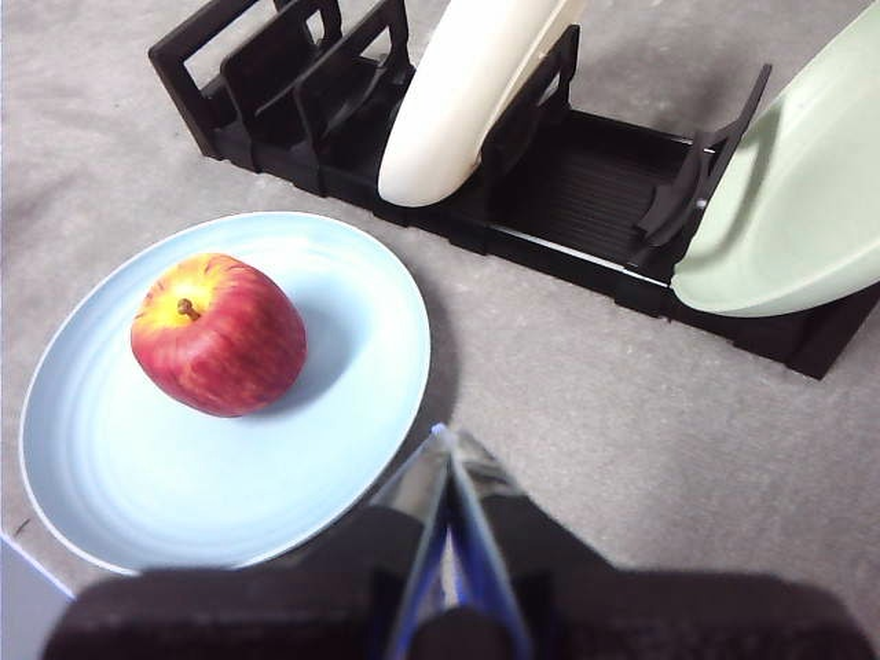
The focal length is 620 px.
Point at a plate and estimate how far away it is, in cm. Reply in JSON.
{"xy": [343, 413], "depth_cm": 30.1}
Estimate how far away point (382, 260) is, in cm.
32.9
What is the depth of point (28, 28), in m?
0.551
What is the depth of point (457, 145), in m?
0.254
